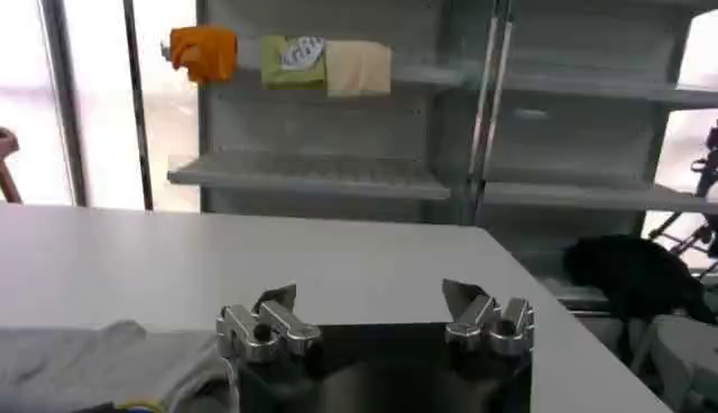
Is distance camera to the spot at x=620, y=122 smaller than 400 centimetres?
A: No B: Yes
B
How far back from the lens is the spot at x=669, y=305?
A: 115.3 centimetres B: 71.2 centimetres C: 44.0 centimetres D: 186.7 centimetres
A
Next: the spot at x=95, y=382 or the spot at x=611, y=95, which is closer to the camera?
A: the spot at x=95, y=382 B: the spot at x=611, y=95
A
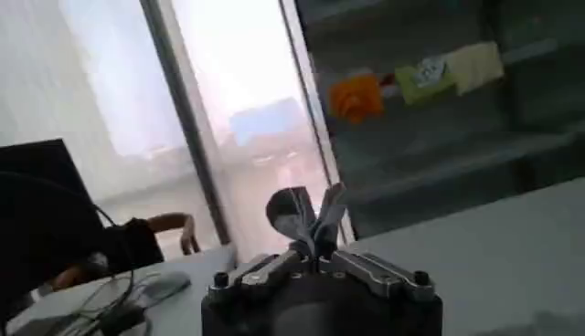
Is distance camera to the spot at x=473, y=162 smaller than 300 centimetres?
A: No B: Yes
B
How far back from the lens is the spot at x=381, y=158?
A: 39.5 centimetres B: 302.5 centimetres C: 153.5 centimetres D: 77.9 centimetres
C
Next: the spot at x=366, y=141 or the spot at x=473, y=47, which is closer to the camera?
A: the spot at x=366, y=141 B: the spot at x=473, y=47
B
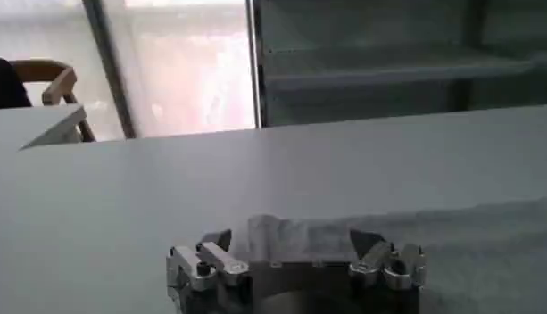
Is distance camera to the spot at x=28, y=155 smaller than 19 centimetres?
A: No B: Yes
A
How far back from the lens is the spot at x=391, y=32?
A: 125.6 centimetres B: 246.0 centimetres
A
